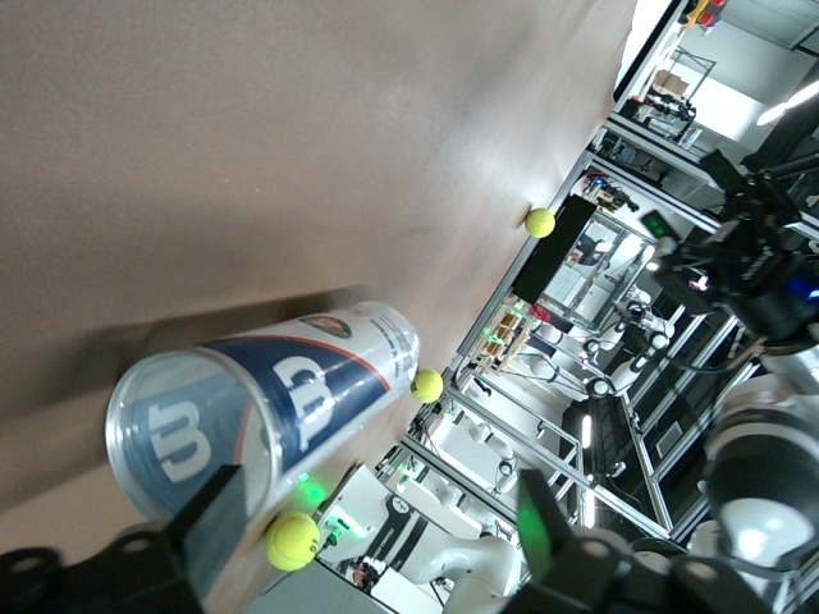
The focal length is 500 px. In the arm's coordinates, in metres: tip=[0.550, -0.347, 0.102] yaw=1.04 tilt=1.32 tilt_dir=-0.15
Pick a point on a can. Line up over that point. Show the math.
Can: at (269, 399)
Spot straight below the gripper: (235, 390)
Gap right in the picture: about 0.005 m
Gap up in the picture: about -0.006 m
Picture right, in the arm's axes = (cos(yaw), sin(yaw)) = (cos(1.04), sin(1.04)) = (0.506, 0.862)
Picture up, in the arm's axes = (-sin(yaw), cos(yaw)) = (-0.862, 0.506)
Move = gap right * picture right + gap up * picture up = 0.005 * (0.506, 0.862) + (-0.006) * (-0.862, 0.506) = (0.008, 0.001) m
Target = tip + move = (0.550, -0.347) + (0.008, 0.001) = (0.558, -0.346) m
Distance to move = sqrt(0.008^2 + 0.001^2) = 0.008 m
Lined up already (within 0.02 m)? 0.008 < 0.02, so yes
